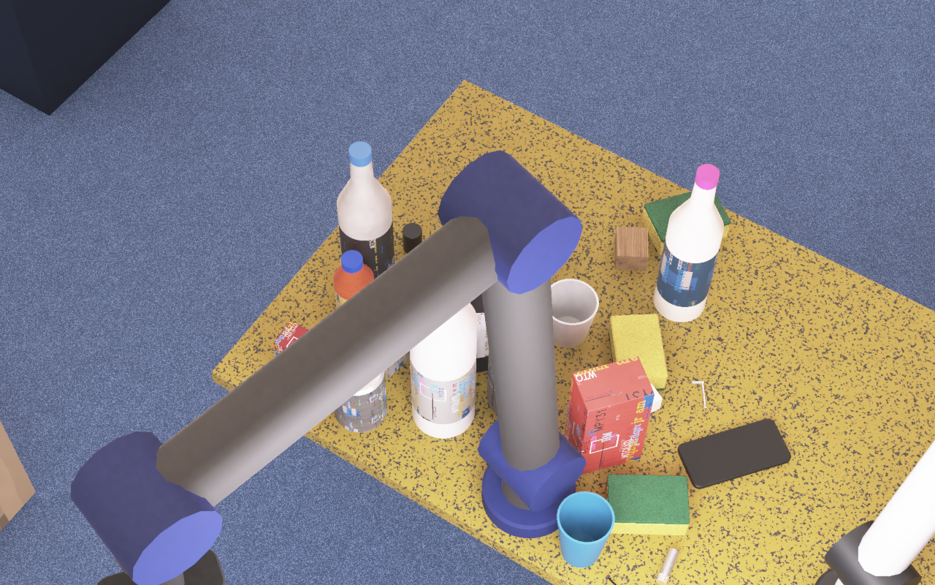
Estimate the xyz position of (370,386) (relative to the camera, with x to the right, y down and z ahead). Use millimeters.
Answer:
(-129, 125, 2026)

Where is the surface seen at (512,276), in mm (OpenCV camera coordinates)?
(42, -16, 1436)

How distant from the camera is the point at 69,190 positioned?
3.25m

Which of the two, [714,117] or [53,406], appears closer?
[53,406]

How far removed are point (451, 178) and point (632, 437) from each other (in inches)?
21.85

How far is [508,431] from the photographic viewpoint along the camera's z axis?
1.83 meters

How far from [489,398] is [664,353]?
270 mm

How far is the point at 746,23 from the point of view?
3541 mm

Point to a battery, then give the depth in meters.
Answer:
(667,566), 1.989 meters

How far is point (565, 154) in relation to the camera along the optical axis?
2.39m

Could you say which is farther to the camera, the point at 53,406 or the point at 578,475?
the point at 53,406

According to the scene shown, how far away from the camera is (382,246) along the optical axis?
7.009 feet

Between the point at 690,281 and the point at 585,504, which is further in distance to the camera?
the point at 690,281

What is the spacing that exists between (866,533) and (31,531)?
162.3 cm

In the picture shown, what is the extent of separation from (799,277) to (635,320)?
0.911ft

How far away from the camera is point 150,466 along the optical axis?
136.6 centimetres

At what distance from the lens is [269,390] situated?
1.39 m

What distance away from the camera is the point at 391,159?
10.840 ft
